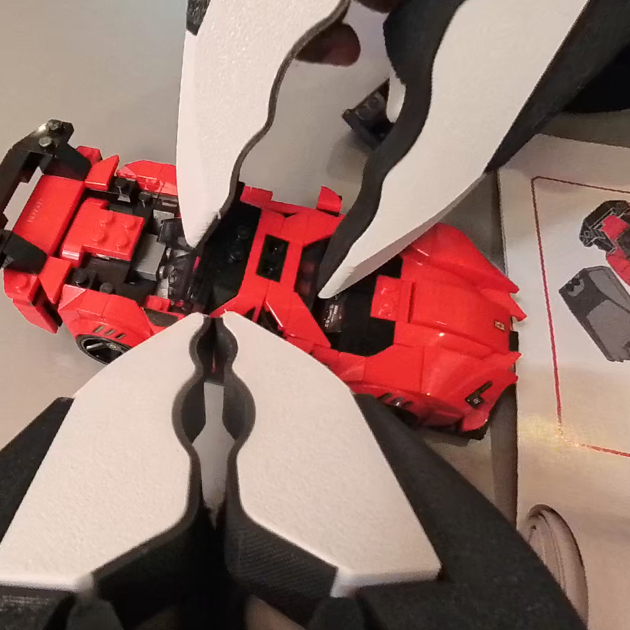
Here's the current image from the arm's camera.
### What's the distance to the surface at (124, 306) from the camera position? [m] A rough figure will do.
Around 0.14 metres

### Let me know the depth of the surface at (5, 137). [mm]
Around 204 millimetres

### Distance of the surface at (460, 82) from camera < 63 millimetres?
No

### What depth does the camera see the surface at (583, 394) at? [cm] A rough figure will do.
Around 18 centimetres

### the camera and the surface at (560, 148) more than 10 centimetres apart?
Yes

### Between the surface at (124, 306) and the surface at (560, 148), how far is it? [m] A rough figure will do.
Around 0.21 metres

